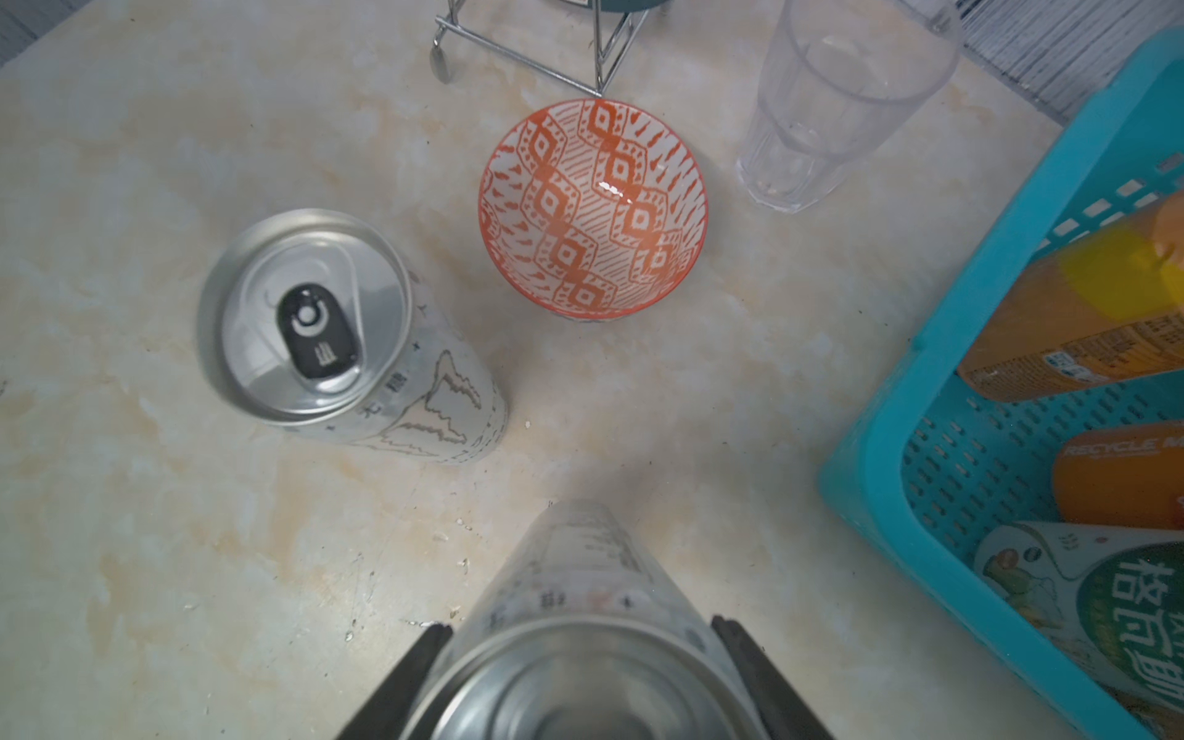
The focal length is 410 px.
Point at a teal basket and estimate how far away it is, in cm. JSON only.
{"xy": [939, 468], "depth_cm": 24.1}
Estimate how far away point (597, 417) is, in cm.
24.5
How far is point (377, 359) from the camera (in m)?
0.105
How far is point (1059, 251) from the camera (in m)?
0.195
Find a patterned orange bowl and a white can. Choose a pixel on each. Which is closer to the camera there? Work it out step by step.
Patterned orange bowl: at (594, 193), depth ≈ 24.7 cm
White can: at (330, 350), depth ≈ 10.2 cm
Comparison: 10.2 < 24.7
Answer: white can
